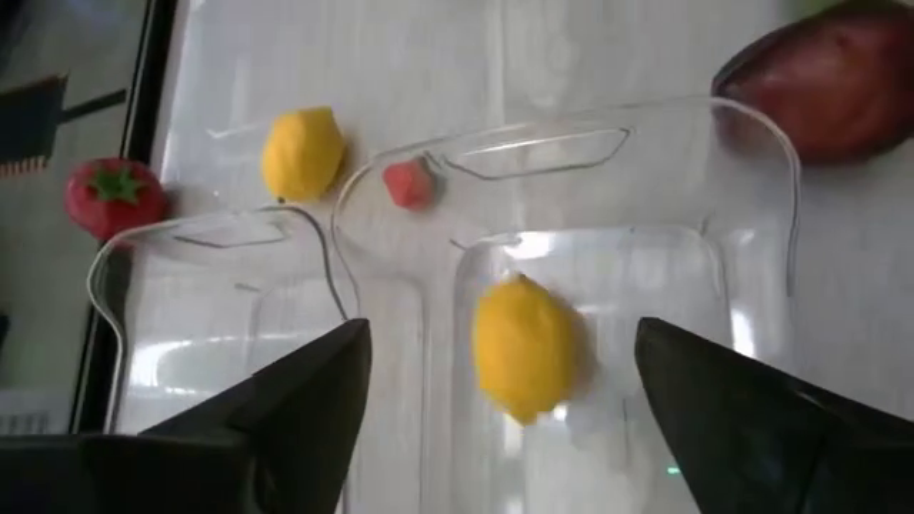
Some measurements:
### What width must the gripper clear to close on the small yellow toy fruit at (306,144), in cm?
Looks like 5.3 cm.

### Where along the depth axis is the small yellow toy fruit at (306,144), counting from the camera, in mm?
It's roughly 303 mm from the lens.

